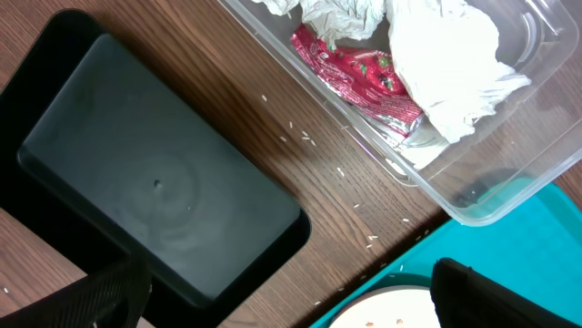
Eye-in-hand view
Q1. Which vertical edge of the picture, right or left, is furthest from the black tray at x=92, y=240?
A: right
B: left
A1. A

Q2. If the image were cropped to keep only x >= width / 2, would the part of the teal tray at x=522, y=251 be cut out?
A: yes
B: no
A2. B

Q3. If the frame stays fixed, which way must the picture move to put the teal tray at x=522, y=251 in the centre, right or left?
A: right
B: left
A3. B

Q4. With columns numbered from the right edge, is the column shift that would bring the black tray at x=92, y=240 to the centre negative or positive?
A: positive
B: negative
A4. B

